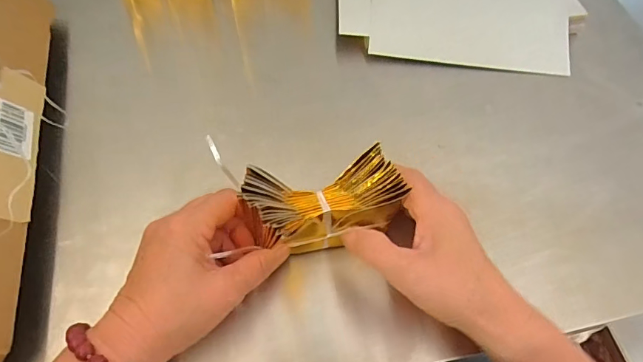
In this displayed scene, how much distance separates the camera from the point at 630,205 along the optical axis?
39.3 cm

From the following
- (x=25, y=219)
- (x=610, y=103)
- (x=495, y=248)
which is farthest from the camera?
(x=610, y=103)

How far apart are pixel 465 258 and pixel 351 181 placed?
9.6cm

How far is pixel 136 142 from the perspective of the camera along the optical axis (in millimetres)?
400

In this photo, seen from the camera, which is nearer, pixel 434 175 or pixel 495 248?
pixel 495 248

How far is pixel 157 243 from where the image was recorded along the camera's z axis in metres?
0.29

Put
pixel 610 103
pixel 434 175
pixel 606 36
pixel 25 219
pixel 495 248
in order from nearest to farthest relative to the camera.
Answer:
pixel 25 219 → pixel 495 248 → pixel 434 175 → pixel 610 103 → pixel 606 36

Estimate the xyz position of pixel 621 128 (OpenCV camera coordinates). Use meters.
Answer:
(0.296, -0.052, 0.433)

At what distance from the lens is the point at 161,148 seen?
0.40 metres

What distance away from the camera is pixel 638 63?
0.47 metres

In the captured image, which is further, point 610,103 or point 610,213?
point 610,103

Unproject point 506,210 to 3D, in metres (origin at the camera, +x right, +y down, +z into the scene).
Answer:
(0.161, 0.026, 0.382)

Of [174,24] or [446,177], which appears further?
[174,24]

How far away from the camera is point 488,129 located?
0.43 m

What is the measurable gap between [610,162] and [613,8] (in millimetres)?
220

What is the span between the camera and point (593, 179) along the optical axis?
0.41 metres

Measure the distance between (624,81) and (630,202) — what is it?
0.15 metres

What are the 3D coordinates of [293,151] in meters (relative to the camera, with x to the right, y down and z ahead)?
(-0.026, -0.028, 0.416)

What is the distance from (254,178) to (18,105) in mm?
222

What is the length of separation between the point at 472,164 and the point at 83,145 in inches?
13.91

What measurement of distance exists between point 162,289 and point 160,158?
16.0 centimetres

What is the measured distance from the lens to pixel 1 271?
0.988 feet

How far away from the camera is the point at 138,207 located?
0.37 m
